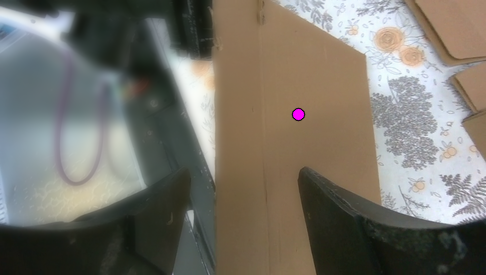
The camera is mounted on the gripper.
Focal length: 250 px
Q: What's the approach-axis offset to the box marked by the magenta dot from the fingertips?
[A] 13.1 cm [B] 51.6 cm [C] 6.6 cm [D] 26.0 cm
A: C
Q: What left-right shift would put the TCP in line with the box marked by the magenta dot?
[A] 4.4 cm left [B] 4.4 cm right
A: B
